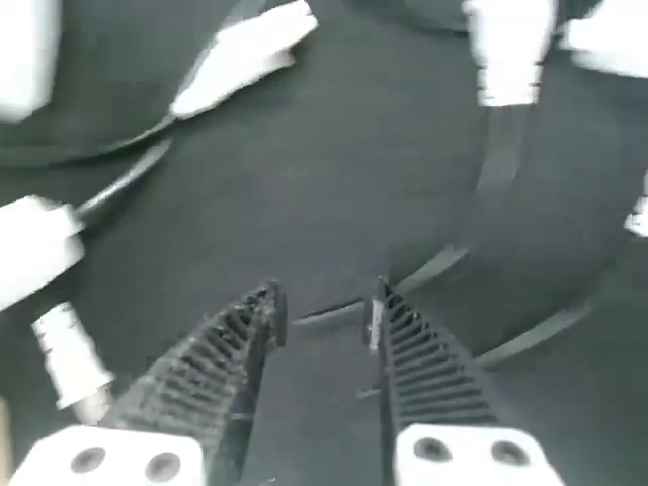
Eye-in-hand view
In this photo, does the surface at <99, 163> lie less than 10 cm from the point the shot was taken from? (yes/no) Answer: No.
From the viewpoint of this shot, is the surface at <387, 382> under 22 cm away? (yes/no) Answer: Yes.
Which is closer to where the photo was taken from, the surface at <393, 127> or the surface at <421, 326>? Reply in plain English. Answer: Of the two, the surface at <393, 127> and the surface at <421, 326>, the one nearest the camera is the surface at <421, 326>.
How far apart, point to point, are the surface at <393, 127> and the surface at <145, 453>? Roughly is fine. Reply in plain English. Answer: The distance from the surface at <393, 127> to the surface at <145, 453> is 14 cm.
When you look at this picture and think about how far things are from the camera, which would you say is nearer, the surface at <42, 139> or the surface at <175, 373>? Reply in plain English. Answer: Of the surface at <175, 373> and the surface at <42, 139>, the one nearer the lens is the surface at <175, 373>.
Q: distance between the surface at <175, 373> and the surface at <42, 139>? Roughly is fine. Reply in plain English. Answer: Straight-line distance, the surface at <175, 373> to the surface at <42, 139>: 14 cm.
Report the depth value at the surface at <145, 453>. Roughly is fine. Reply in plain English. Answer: The distance from the camera to the surface at <145, 453> is 7 cm.
